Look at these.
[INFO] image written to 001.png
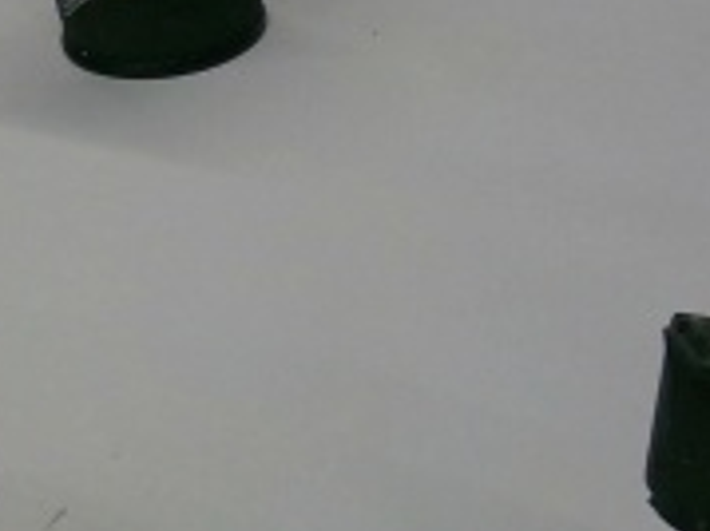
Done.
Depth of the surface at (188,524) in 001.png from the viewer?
173 millimeters

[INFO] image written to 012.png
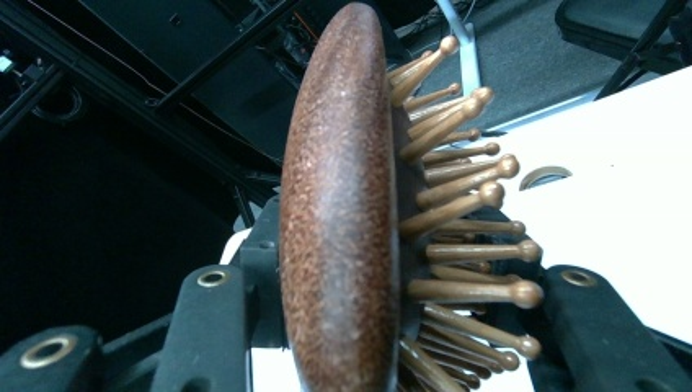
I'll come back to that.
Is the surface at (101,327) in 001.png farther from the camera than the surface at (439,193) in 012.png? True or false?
true

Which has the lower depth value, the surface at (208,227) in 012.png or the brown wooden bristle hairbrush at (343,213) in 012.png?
the brown wooden bristle hairbrush at (343,213) in 012.png

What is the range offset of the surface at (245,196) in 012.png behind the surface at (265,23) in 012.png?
634 millimeters

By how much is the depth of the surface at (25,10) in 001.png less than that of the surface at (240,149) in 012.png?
1226 millimeters

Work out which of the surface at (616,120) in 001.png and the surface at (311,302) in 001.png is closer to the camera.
the surface at (311,302) in 001.png

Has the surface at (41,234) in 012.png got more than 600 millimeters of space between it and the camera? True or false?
true

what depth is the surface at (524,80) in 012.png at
1258 millimeters

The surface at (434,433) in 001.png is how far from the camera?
192 millimeters

